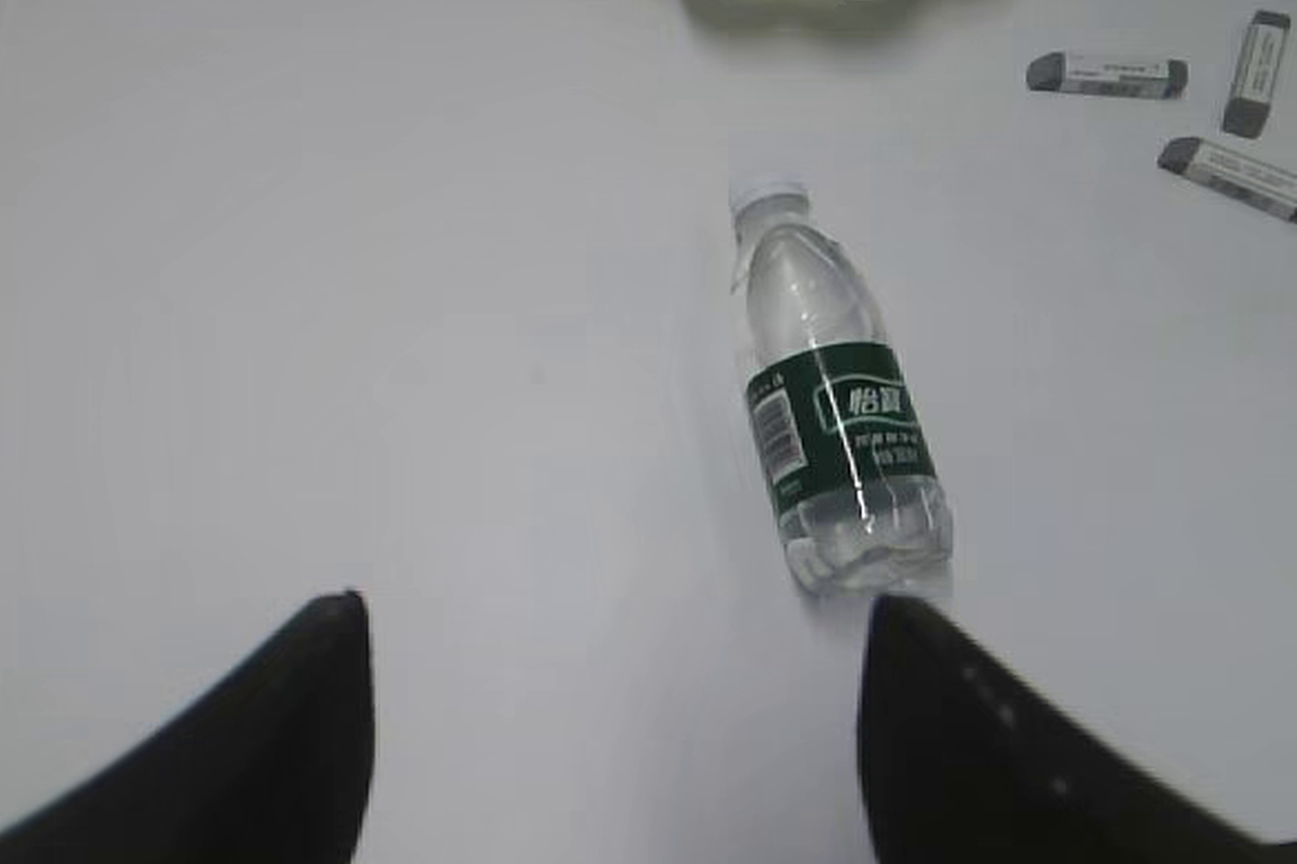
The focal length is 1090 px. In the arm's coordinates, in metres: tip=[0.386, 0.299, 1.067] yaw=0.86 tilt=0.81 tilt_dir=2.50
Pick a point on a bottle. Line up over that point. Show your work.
Bottle: pixel (860, 503)
Spot straight below the gripper: (657, 840)
Error right in the picture ≈ 0.073 m
Error up in the picture ≈ 0.105 m
Picture right, in the arm's axes = (cos(yaw), sin(yaw)) = (cos(0.86), sin(0.86)) = (0.652, 0.758)
Picture up, in the arm's axes = (-sin(yaw), cos(yaw)) = (-0.758, 0.652)
Move = error right × picture right + error up × picture up = 0.073 × (0.652, 0.758) + 0.105 × (-0.758, 0.652) = (-0.032, 0.124) m
Target = tip + move = (0.386, 0.299) + (-0.032, 0.124) = (0.354, 0.423) m
Length of the move = √((-0.032)² + 0.124²) = 0.128 m
Lined up before the move (within 0.02 m)? 0.128 ≥ 0.02, so no
